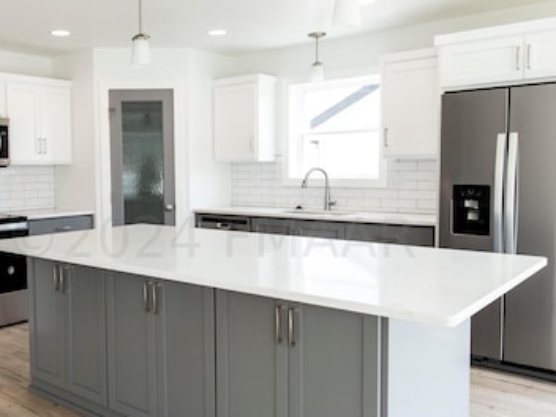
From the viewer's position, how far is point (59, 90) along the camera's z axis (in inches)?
214

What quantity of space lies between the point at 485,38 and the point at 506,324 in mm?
1748

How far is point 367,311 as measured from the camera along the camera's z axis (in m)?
1.81

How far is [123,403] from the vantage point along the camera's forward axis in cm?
282

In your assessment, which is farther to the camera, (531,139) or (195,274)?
(531,139)

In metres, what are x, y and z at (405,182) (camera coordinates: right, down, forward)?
(1.00, -0.20, 5.03)

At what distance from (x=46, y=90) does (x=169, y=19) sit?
1.58m

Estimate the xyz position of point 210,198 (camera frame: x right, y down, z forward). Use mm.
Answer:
(-641, -95, 5807)

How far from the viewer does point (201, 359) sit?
2.49 metres

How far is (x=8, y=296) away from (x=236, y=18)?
2797 mm

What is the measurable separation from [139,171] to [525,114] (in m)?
3.20

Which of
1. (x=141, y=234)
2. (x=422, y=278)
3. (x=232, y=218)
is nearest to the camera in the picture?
(x=422, y=278)

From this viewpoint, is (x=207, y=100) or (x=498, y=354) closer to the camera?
(x=498, y=354)

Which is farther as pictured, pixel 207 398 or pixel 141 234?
pixel 141 234

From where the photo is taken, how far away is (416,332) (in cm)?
217

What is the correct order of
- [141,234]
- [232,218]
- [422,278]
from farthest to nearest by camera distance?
[232,218]
[141,234]
[422,278]

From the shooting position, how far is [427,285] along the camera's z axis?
2.07 meters

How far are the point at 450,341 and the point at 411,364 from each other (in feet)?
1.28

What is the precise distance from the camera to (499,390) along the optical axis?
3.63 meters

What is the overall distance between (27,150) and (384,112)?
301cm

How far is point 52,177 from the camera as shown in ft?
19.0

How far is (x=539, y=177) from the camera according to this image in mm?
3766

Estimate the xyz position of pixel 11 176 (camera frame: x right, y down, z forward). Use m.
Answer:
(-2.43, -0.30, 5.42)
